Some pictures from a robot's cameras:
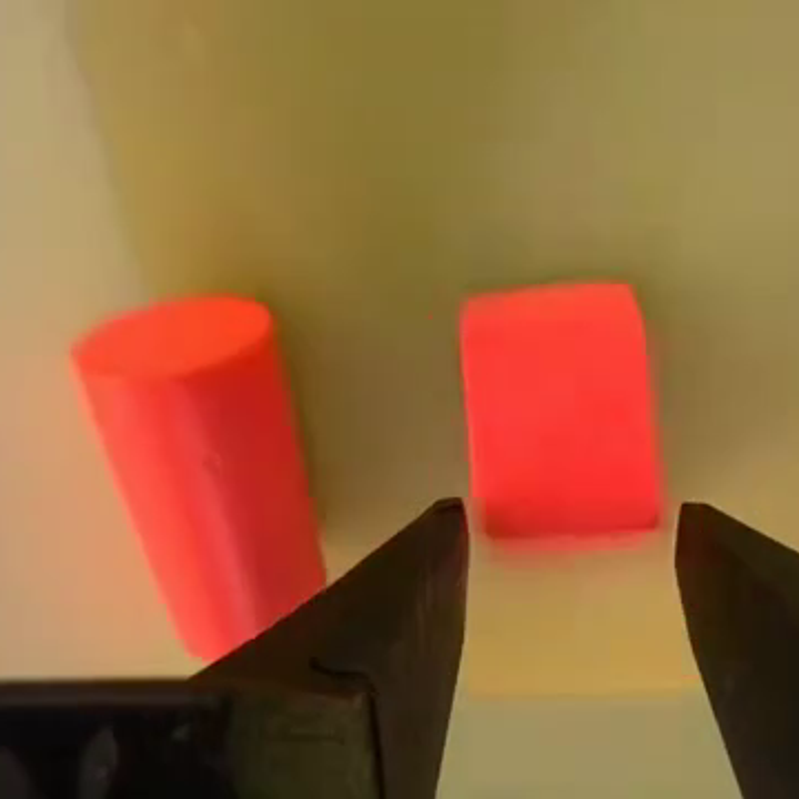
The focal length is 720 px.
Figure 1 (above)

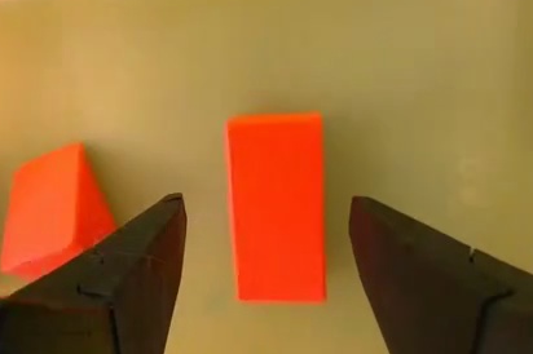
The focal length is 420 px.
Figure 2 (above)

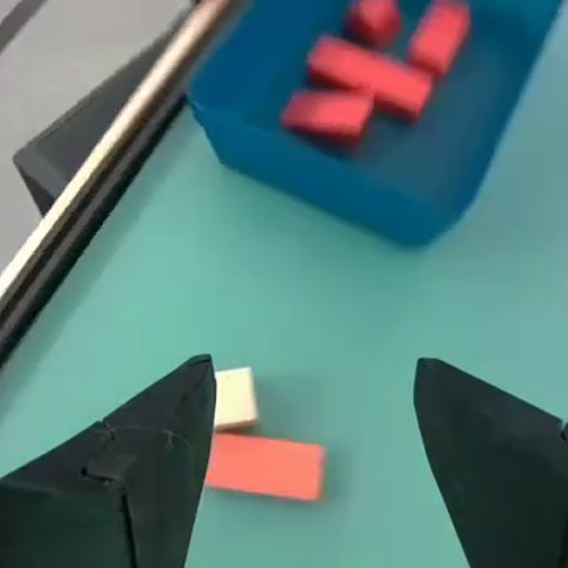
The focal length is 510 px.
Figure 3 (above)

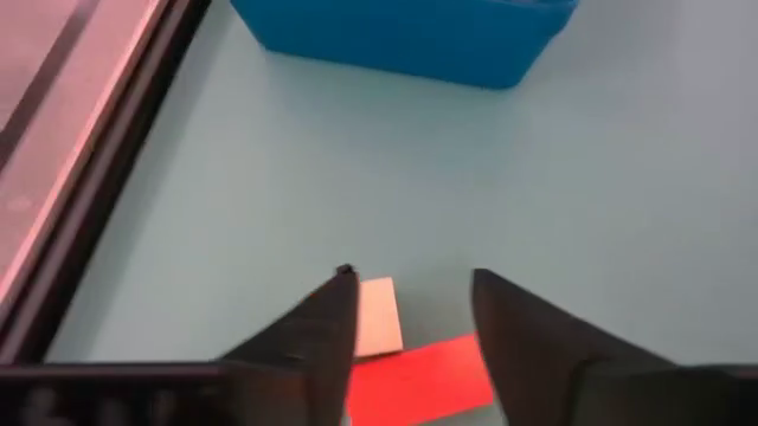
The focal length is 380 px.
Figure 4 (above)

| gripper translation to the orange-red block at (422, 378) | 0.7 cm right; 6.6 cm down; 3.4 cm forward. |
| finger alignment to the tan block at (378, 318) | 1.2 cm left; 3.6 cm down. |
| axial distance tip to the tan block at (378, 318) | 3.4 cm. |
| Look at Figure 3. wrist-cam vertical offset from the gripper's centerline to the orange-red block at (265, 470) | 13.6 cm down. |
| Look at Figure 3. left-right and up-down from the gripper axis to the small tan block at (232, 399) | 3.2 cm left; 9.9 cm down. |
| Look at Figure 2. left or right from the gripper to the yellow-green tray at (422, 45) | Right. |
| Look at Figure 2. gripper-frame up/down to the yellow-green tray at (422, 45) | 3.9 cm up. |
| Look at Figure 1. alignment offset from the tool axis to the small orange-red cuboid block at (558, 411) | 0.3 cm left; 1.9 cm up. |
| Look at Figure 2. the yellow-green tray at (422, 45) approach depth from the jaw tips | 3.2 cm. |
